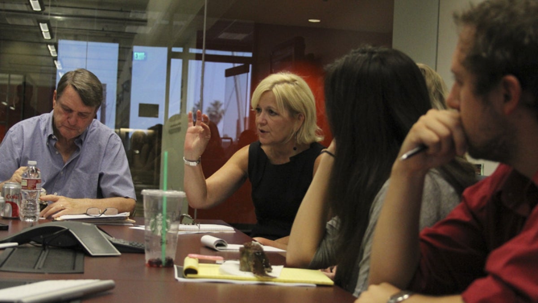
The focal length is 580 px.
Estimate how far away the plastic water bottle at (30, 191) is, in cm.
226.2
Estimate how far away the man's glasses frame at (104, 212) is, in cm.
240.6
